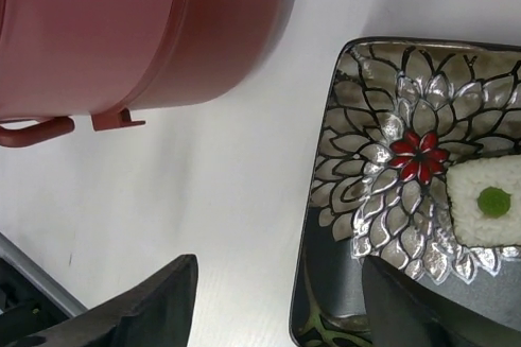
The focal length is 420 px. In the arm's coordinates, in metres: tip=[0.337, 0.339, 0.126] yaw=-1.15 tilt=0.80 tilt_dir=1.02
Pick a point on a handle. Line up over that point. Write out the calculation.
Handle: at (49, 128)
Where the gripper would land: (371, 207)
Gap right in the image: about -0.120 m
Gap up in the image: about 0.047 m
Image right, in the arm's axes = (cos(yaw), sin(yaw)) = (cos(-1.15), sin(-1.15)) = (0.408, -0.913)
Image up, in the arm's axes = (-sin(yaw), cos(yaw)) = (0.913, 0.408)
Move = gap right * image right + gap up * image up = -0.120 * (0.408, -0.913) + 0.047 * (0.913, 0.408) = (-0.006, 0.129) m
New position = tip + move = (0.337, 0.339) + (-0.006, 0.129) = (0.331, 0.468) m
Distance to move = sqrt((-0.006)^2 + 0.129^2) = 0.129 m
Lined up already (within 0.02 m)? 0.129 >= 0.02, so no
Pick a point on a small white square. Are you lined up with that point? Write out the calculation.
Small white square: at (518, 174)
Where the gripper would land: (371, 207)
Gap right in the image: about 0.071 m
Gap up in the image: about 0.026 m
Image right, in the arm's axes = (cos(yaw), sin(yaw)) = (cos(-1.15), sin(-1.15)) = (0.408, -0.913)
Image up, in the arm's axes = (-sin(yaw), cos(yaw)) = (0.913, 0.408)
Move = gap right * image right + gap up * image up = 0.071 * (0.408, -0.913) + 0.026 * (0.913, 0.408) = (0.053, -0.054) m
New position = tip + move = (0.337, 0.339) + (0.053, -0.054) = (0.390, 0.285) m
Distance to move = sqrt(0.053^2 + (-0.054)^2) = 0.076 m
Lined up (within 0.02 m)? 0.076 >= 0.02, so no
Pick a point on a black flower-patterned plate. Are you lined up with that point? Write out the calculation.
Black flower-patterned plate: at (417, 105)
Where the gripper would land: (371, 207)
Gap right in the image: about 0.023 m
Gap up in the image: about 0.056 m
Image right, in the arm's axes = (cos(yaw), sin(yaw)) = (cos(-1.15), sin(-1.15)) = (0.408, -0.913)
Image up, in the arm's axes = (-sin(yaw), cos(yaw)) = (0.913, 0.408)
Move = gap right * image right + gap up * image up = 0.023 * (0.408, -0.913) + 0.056 * (0.913, 0.408) = (0.061, 0.002) m
New position = tip + move = (0.337, 0.339) + (0.061, 0.002) = (0.398, 0.341) m
Distance to move = sqrt(0.061^2 + 0.002^2) = 0.061 m
Lined up (within 0.02 m)? 0.061 >= 0.02, so no
